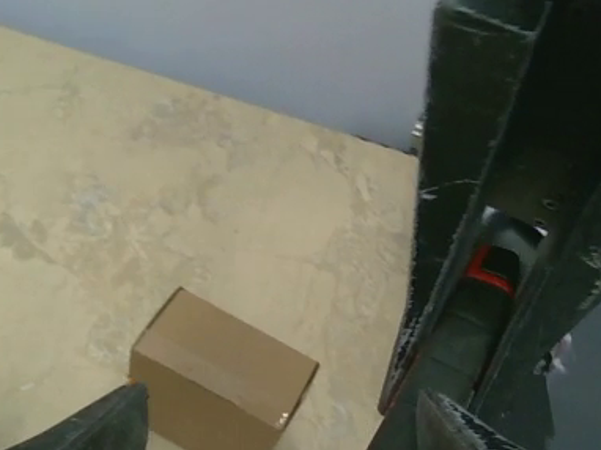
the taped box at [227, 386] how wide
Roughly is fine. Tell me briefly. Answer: About 11 cm across.
